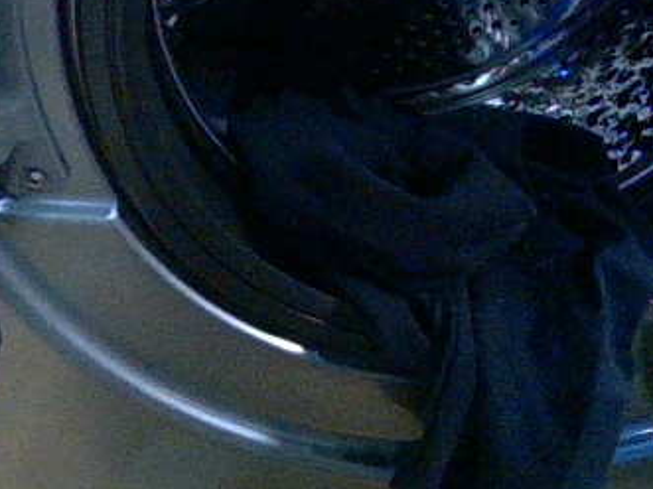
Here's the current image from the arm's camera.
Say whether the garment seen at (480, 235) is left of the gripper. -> nope
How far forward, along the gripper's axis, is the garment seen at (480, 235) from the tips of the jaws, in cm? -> around 23.5 cm
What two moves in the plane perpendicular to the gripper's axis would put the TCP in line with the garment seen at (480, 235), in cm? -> right by 10.8 cm / down by 15.0 cm
